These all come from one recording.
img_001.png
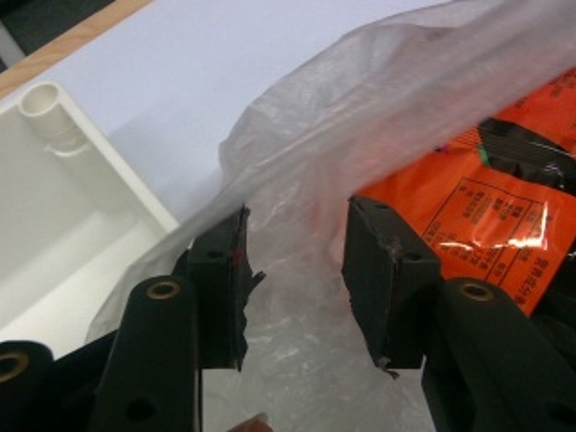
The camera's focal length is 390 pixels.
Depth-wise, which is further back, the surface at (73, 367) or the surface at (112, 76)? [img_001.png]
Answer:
surface at (112, 76)
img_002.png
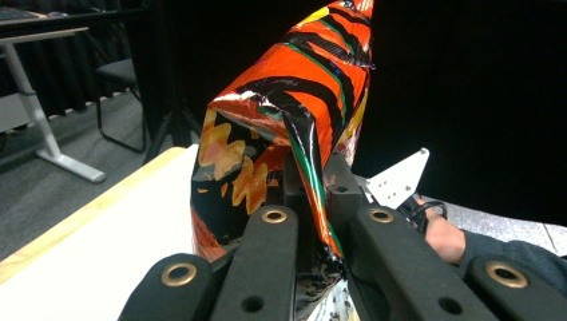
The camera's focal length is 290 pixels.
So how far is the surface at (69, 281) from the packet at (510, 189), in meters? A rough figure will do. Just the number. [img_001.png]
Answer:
0.21
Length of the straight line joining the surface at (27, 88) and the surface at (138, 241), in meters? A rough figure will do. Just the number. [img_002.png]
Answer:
1.45
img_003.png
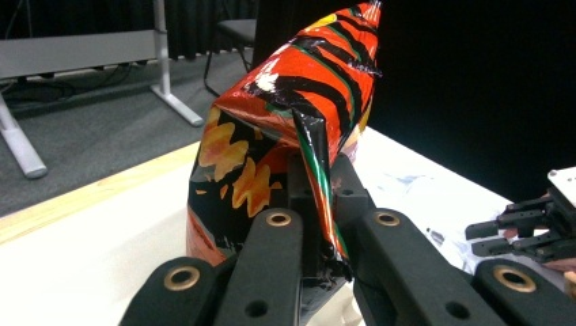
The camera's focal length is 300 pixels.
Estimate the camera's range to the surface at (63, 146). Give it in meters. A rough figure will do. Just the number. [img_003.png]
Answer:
1.33
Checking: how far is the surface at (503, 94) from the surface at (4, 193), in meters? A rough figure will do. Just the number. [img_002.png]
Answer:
2.19
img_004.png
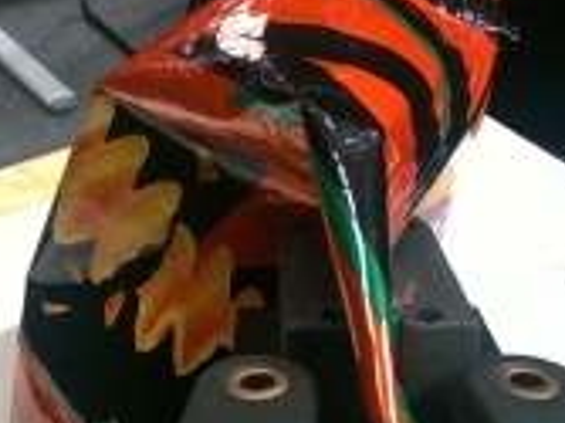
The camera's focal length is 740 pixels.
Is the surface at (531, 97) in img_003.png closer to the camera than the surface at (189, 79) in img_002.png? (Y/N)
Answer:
Y.
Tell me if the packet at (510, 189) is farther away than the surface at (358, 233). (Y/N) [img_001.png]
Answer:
Y.
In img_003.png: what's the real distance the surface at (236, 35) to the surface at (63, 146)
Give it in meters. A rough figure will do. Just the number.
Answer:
1.02
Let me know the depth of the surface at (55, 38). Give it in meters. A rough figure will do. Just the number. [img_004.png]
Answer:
1.85
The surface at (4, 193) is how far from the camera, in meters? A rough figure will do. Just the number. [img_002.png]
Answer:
1.38
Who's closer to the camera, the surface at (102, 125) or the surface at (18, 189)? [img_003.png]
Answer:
surface at (18, 189)
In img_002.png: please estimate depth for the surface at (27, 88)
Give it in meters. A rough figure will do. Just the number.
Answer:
1.38
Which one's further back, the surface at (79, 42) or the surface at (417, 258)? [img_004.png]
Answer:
surface at (79, 42)
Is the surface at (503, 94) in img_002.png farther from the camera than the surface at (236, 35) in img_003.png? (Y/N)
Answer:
N.
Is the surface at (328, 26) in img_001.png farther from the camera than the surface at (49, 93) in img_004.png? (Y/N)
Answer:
N.
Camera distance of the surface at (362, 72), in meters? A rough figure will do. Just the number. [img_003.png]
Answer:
0.11
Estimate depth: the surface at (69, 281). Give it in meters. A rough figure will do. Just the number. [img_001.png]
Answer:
0.20
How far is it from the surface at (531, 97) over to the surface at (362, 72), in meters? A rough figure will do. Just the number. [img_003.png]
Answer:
1.15
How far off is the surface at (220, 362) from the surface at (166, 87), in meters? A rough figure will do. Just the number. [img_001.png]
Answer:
0.23
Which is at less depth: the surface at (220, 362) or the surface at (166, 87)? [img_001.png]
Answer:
surface at (220, 362)
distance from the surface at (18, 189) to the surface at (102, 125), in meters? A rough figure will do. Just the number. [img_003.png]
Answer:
0.49
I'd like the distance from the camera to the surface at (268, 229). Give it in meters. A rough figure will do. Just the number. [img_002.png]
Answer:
0.07
